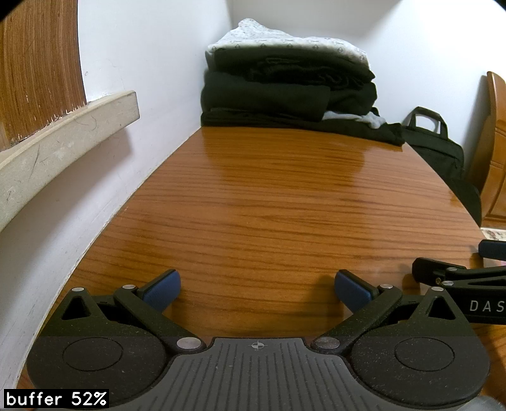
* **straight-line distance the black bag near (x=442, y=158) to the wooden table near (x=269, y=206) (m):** 0.72
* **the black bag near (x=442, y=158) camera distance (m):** 0.59
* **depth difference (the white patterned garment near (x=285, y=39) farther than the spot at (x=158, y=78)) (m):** 0.09
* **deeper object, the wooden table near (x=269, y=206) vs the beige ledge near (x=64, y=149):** wooden table
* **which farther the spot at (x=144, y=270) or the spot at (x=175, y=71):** spot at (x=175, y=71)
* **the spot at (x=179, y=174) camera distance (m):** 0.27
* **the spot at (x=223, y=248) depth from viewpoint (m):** 0.18
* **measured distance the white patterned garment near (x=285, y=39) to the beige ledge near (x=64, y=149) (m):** 0.40
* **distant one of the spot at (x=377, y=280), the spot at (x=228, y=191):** spot at (x=228, y=191)
